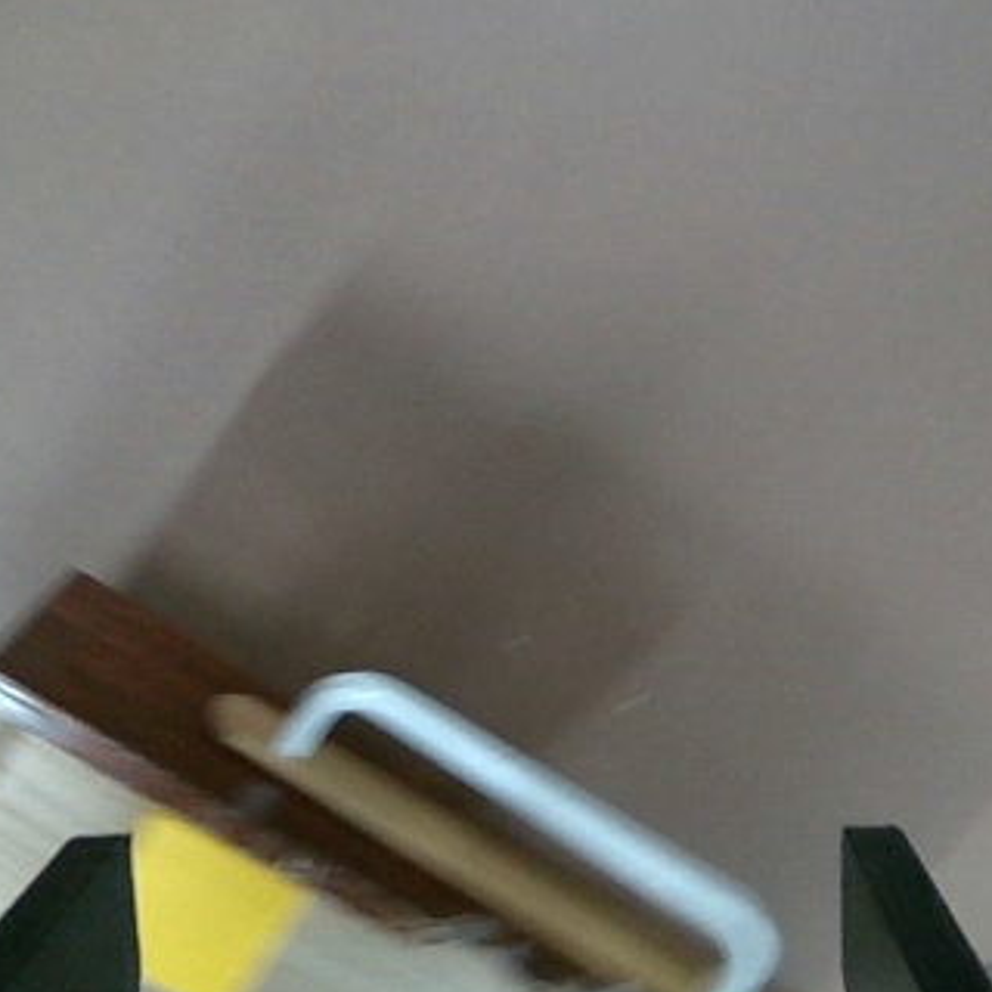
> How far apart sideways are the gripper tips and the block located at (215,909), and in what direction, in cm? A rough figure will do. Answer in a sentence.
The left/right displacement of the block located at (215,909) relative to the tool tip is 9 cm left.
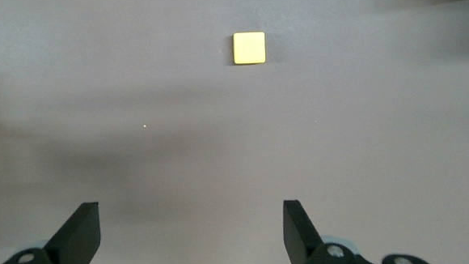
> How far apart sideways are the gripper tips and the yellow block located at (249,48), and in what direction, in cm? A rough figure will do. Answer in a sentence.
The left/right displacement of the yellow block located at (249,48) relative to the tool tip is 7 cm right.
